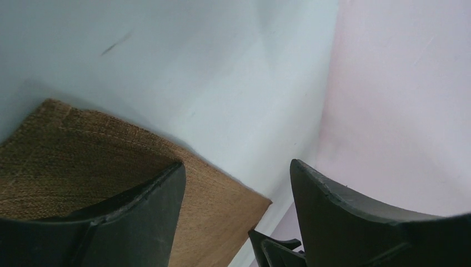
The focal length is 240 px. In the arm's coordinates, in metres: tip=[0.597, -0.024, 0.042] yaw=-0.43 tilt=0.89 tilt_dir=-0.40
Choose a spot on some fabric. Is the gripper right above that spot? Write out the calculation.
Fabric: pixel (77, 156)
Spot straight below the gripper: (202, 141)
Gap right in the picture ~ -0.062 m
Gap up in the picture ~ 0.051 m, after correcting for the viewing angle (in raw pixels, the point is below the landing spot)
Picture right, in the arm's axes = (cos(yaw), sin(yaw)) = (cos(-0.43), sin(-0.43)) = (0.909, -0.417)
Picture up, in the arm's axes = (-sin(yaw), cos(yaw)) = (0.417, 0.909)
Move = gap right * picture right + gap up * picture up = -0.062 * (0.909, -0.417) + 0.051 * (0.417, 0.909) = (-0.035, 0.072) m
Goal = tip + move = (0.597, -0.024) + (-0.035, 0.072) = (0.562, 0.048) m
Length of the move = sqrt((-0.035)**2 + 0.072**2) = 0.080 m
Lined up (within 0.02 m)? 0.080 >= 0.02, so no
